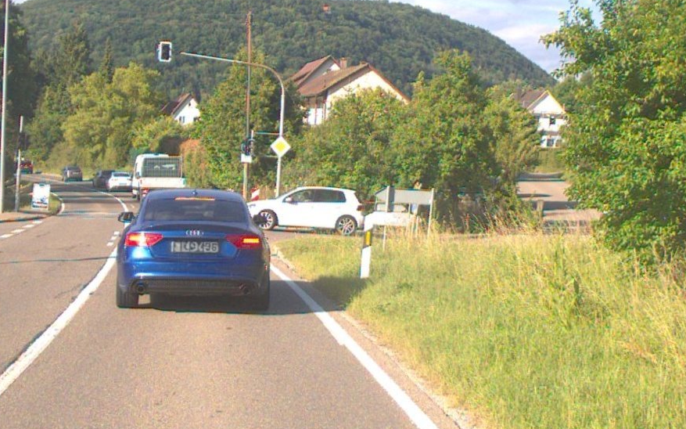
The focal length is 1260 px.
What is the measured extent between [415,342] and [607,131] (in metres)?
6.03

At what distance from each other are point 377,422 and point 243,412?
1.00m

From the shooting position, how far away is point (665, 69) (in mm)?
14159

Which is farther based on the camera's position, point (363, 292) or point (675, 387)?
point (363, 292)

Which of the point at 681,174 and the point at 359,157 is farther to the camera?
the point at 359,157

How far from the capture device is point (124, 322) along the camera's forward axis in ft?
43.3

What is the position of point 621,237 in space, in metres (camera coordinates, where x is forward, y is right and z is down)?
(15.20, 3.31, 0.26)

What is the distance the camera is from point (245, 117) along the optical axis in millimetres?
71426

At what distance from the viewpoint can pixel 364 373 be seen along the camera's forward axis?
10.2m

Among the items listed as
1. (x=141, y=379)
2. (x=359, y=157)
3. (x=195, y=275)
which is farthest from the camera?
(x=359, y=157)

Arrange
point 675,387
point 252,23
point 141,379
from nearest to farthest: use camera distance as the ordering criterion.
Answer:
1. point 675,387
2. point 141,379
3. point 252,23

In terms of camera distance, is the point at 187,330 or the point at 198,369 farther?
the point at 187,330

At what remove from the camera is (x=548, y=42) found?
15.9 metres

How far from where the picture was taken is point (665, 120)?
1538 cm

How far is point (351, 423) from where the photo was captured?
8.18 m

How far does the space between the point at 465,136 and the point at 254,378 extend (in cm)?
3662

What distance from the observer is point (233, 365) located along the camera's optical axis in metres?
10.4

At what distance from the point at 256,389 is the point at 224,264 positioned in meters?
4.73

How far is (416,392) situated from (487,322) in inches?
94.2

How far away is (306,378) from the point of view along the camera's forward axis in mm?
9985

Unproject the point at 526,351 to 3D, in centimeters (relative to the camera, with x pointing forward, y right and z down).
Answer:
(994, 143, 102)

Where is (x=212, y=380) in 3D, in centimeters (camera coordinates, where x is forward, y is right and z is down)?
(969, -100, 121)

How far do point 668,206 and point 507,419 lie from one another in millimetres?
7465
